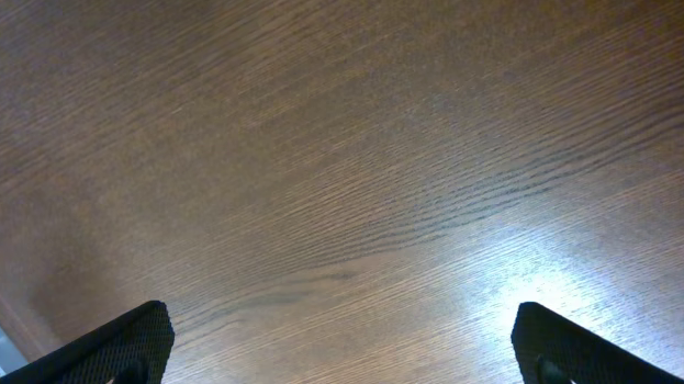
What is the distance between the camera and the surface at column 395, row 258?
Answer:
27.4 centimeters
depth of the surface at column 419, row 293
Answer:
27.9 centimeters
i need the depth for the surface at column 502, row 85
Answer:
24.3 centimeters
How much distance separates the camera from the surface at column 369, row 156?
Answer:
25.8 centimeters
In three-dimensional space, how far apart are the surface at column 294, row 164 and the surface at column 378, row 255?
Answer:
9.4 centimeters
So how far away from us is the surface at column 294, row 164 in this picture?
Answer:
26.1 centimeters
